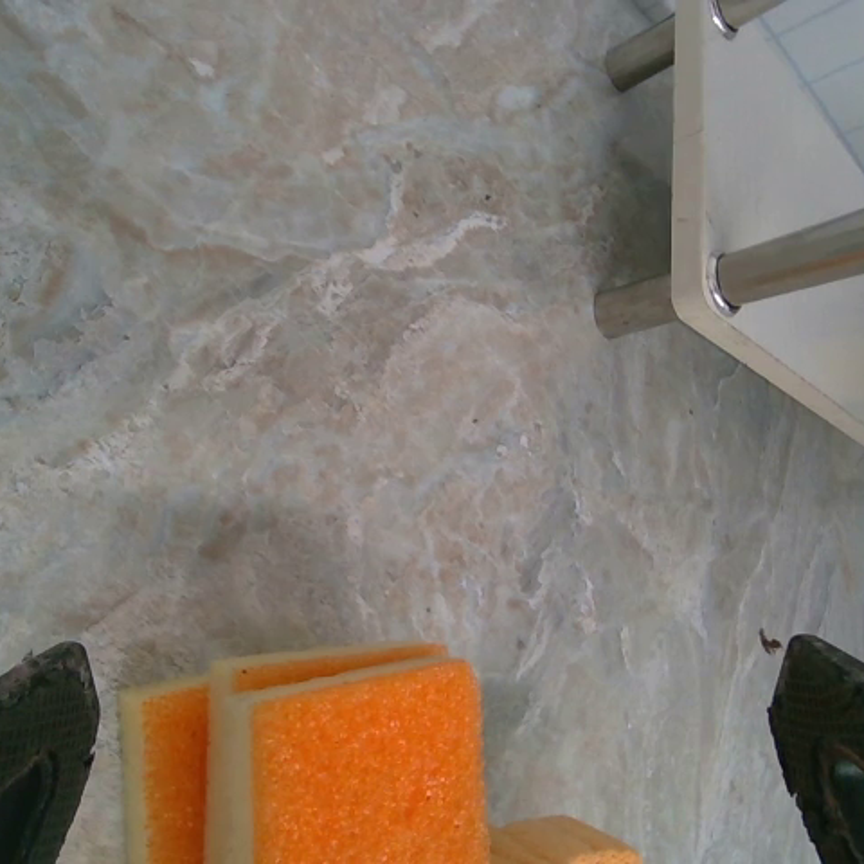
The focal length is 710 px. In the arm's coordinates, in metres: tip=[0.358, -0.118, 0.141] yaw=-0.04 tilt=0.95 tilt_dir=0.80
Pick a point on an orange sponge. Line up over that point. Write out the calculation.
Orange sponge: at (344, 769)
Where the gripper would land: (99, 621)
Error right in the image ~ 0.038 m
Error up in the image ~ -0.033 m
Image right, in the arm's axes = (cos(yaw), sin(yaw)) = (cos(-0.04), sin(-0.04)) = (0.999, -0.040)
Image up, in the arm's axes = (-sin(yaw), cos(yaw)) = (0.040, 0.999)
Move = error right * image right + error up * image up = 0.038 * (0.999, -0.040) + (-0.033) * (0.040, 0.999) = (0.037, -0.034) m
Target = tip + move = (0.358, -0.118) + (0.037, -0.034) = (0.395, -0.152) m
Length of the move = sqrt(0.037**2 + (-0.034)**2) = 0.050 m
Lined up before moving (within 0.02 m)? 0.050 >= 0.02, so no
